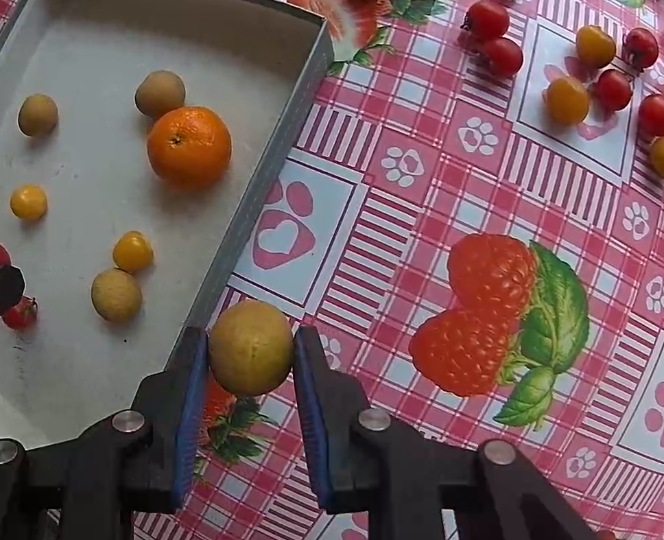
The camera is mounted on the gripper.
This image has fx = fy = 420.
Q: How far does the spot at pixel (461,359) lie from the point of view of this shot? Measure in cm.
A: Somewhere near 19.4 centimeters.
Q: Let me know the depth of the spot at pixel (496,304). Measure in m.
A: The depth is 0.192 meters.
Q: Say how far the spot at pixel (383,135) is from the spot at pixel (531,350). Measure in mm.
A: Somewhere around 126 millimeters.
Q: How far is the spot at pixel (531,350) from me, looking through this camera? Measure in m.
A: Roughly 0.190 meters from the viewpoint.
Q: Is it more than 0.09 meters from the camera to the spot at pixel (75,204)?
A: Yes.
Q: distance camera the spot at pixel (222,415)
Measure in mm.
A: Its depth is about 207 millimeters.
